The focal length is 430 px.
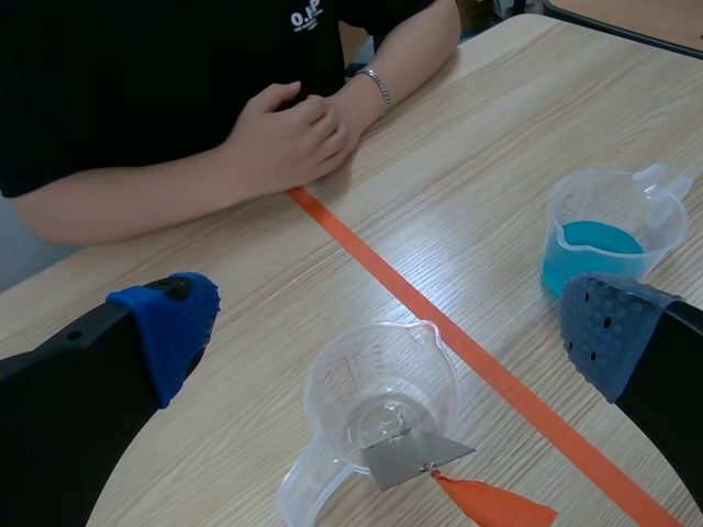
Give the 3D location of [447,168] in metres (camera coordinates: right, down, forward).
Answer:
(0.108, -0.121, 0.502)

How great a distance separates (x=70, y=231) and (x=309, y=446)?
0.36 metres

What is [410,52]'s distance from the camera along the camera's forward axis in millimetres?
573

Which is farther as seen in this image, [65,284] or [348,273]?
[65,284]

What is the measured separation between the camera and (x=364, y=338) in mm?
288

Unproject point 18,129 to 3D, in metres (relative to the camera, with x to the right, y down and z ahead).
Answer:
(-0.322, -0.137, 0.408)

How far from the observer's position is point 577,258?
31.4 centimetres

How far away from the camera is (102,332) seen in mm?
76

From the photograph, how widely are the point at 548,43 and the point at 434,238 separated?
1.389ft

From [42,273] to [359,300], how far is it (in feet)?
1.22

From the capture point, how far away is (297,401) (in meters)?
0.35

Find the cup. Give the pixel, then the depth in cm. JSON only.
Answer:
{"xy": [378, 401], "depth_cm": 34.2}

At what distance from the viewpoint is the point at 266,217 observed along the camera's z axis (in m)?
0.49

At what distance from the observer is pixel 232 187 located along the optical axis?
1.521 feet

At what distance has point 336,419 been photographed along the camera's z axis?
0.30 meters

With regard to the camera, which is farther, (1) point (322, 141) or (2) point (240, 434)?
(1) point (322, 141)

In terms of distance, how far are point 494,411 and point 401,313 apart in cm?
11.4

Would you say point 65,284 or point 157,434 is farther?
point 65,284
